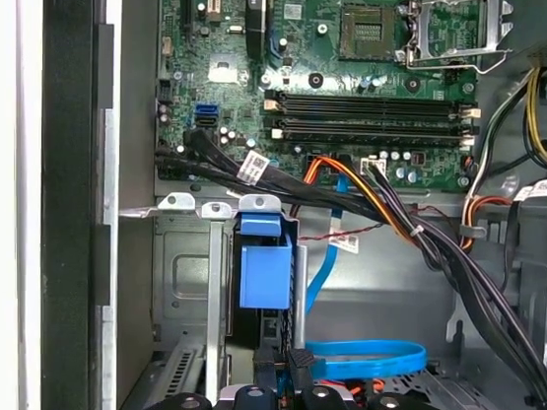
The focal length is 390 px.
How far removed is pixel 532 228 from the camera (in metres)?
0.241

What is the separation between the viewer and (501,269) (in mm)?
251

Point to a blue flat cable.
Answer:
(367,355)

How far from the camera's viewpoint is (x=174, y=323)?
12.21 inches

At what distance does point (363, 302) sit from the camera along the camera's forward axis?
0.327 m

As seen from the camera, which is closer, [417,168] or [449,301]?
[417,168]

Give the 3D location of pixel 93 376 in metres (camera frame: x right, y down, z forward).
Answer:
(-0.070, 0.067, 0.146)

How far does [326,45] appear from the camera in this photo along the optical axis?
305 millimetres

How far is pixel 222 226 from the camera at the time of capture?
0.165 m

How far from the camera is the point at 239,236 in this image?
0.162 m

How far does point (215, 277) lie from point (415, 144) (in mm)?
208

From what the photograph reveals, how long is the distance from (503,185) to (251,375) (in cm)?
26.4

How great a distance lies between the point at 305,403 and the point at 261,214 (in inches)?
2.99

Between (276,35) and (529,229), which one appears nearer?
(529,229)

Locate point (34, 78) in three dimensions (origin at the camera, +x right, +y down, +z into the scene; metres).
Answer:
(-0.194, -0.103, 0.309)

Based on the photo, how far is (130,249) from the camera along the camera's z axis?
241 mm

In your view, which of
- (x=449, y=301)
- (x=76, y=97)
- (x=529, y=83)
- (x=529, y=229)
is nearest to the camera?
(x=76, y=97)

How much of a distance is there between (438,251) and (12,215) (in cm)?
32.5

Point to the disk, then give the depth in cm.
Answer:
(257, 325), 16.7 cm
